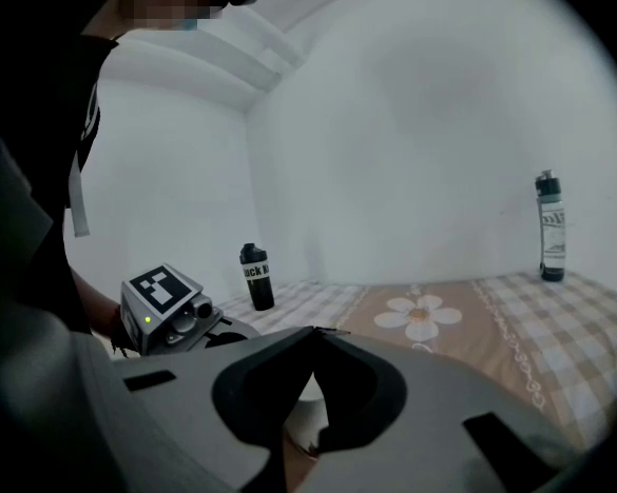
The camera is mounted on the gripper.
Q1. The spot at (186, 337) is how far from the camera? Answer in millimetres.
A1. 127 millimetres.

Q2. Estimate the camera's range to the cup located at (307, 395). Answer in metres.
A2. 0.163 metres.

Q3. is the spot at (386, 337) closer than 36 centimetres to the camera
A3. Yep.

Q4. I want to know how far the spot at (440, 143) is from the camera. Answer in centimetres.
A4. 34.0 centimetres.

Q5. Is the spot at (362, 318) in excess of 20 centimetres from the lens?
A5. Yep.

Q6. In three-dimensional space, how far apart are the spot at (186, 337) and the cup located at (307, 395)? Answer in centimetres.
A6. 16.6 centimetres.

